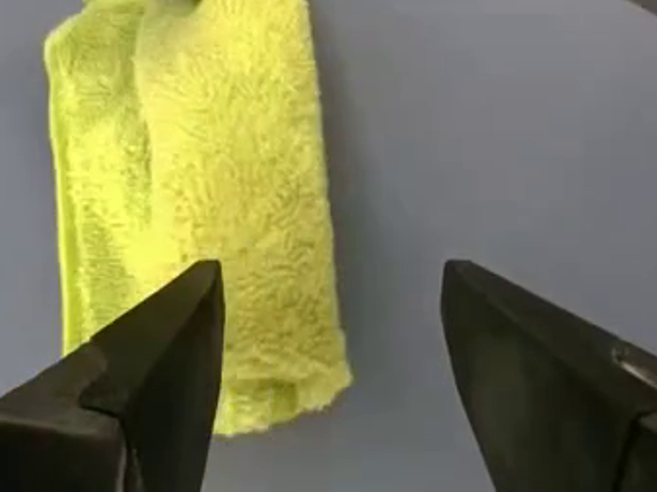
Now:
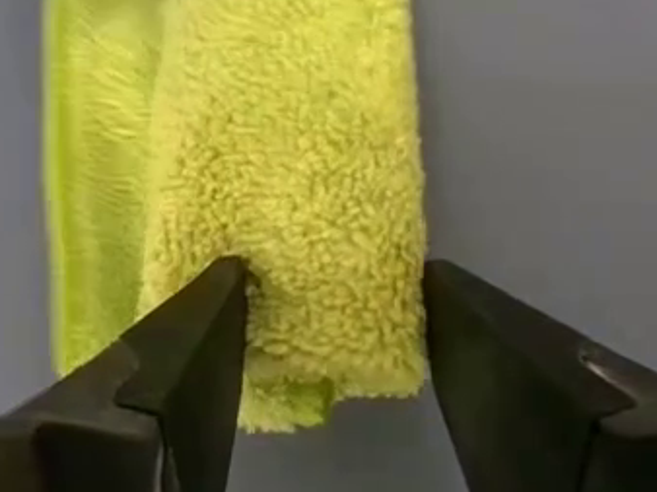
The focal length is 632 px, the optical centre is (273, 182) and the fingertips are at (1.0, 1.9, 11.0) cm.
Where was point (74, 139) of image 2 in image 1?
[78, 229]
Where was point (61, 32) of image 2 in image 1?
[61, 141]
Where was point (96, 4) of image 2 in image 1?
[85, 118]
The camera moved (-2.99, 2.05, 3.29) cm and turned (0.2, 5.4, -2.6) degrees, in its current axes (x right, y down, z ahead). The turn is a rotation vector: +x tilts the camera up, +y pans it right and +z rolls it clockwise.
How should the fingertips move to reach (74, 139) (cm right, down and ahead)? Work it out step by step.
Same point in image 1: (78, 229)
Lens distortion: small
Corrected for the turn = (78, 229) rotated by (-0.2, -5.4, 2.6) degrees = (8, 222)
Disparity in y = 222 - 139 = 83 px
Pixels from centre = 222 - 182 = 40 px
Depth = (focal length * move down - pixels from centre * move ahead) / disparity = (632 * 2.05 - 40 * 3.29) / 83 = (1295.6 - 131.6) / 83 = 1164 / 83 = 14.0 cm
Right of the camera = (x - centre x) * depth / focal length = (74 - 273) * 14.0 / 632 = -4.4 cm
Down from the camera = (y - centre y) * depth / focal length = (139 - 182) * 14.0 / 632 = -1.0 cm
From the fingertips = (right, down, depth) - fingertips = (-4.4, -1.0, 14.0) - (1.0, 1.9, 11.0) = (-5.4, -2.9, 3.0) cm
Between the fingers? no
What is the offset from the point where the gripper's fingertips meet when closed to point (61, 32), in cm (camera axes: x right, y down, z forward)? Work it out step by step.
Same point in image 1: (61, 141)
Lens distortion: small
Corrected for the turn = (61, 141) rotated by (-0.2, -5.4, 2.6) degrees = (-5, 130)
Disparity in y = 130 - 32 = 98 px
Pixels from centre = 130 - 182 = -52 px
Depth = (focal length * move down - pixels from centre * move ahead) / disparity = (632 * 2.05 - (-52) * 3.29) / 98 = (1295.6 - (-171.08)) / 98 = 1466.68 / 98 = 15.0 cm
Right of the camera = (x - centre x) * depth / focal length = (61 - 273) * 15.0 / 632 = -5.0 cm
Down from the camera = (y - centre y) * depth / focal length = (32 - 182) * 15.0 / 632 = -3.6 cm
From the fingertips = (right, down, depth) - fingertips = (-5.0, -3.6, 15.0) - (1.0, 1.9, 11.0) = (-6.0, -5.5, 4.0) cm
Between the fingers? no
